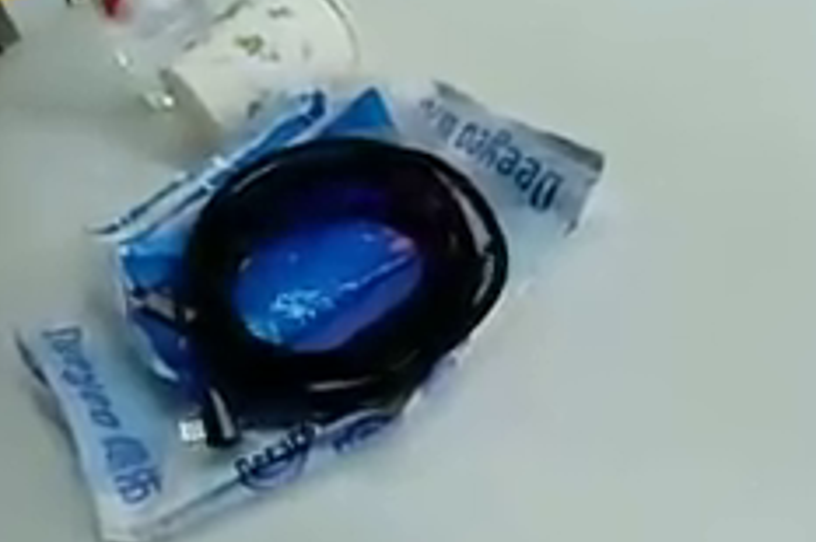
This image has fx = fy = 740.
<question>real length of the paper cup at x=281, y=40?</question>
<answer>9.1 cm end to end.</answer>
